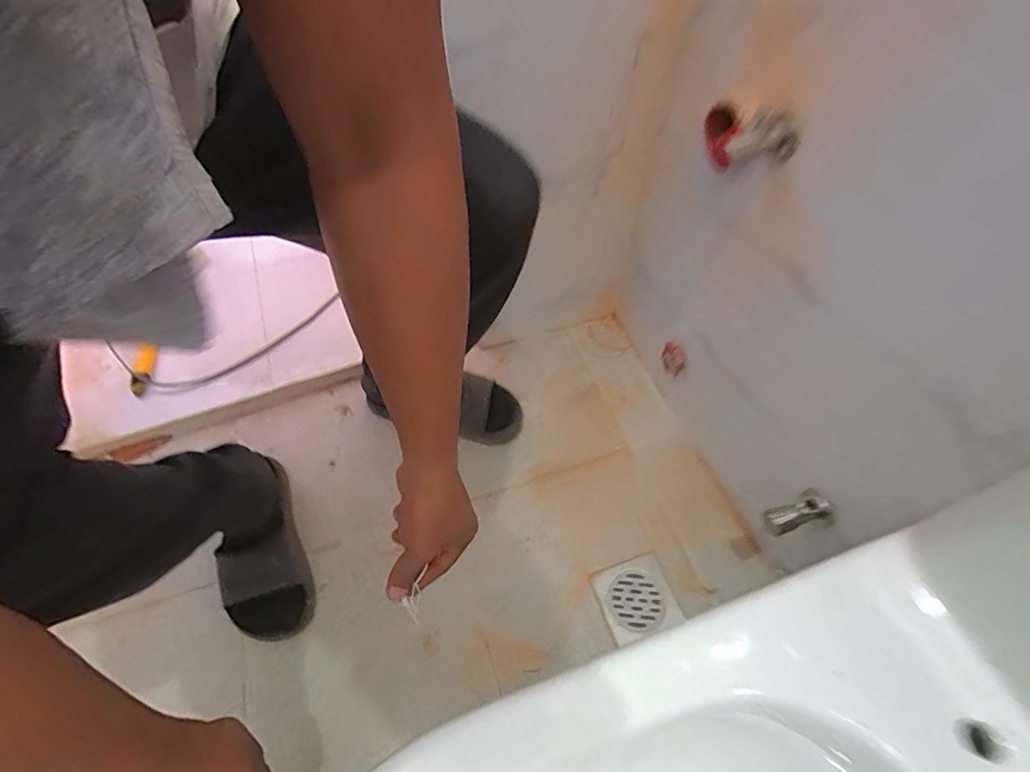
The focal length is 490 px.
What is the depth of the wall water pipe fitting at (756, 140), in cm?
48.6
